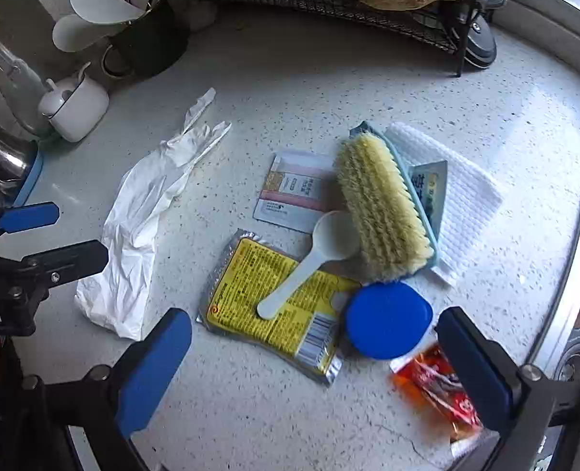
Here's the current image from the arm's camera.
How far away from the viewer does the pale sachet at (290,190) sit (cm)? 19.8 cm
How far is the blue round lid at (387,320) from where the picture was taken (cm)? 13.9 cm
In terms of depth, which comes first from the camera: the scrubbing brush at (383,204) or the yellow foil packet at (261,291)? the scrubbing brush
Between the spot at pixel (257,106) and the white plastic scoop at (313,262), which is at greater depth? the spot at pixel (257,106)
Give me the range from the camera to the spot at pixel (385,78). Give it in cm. 21.5 cm
Is the orange-red packet at (434,383) out past 6 cm from the camera? yes
How far does the camera sit from the spot at pixel (461,262) (cm)? 15.0 cm
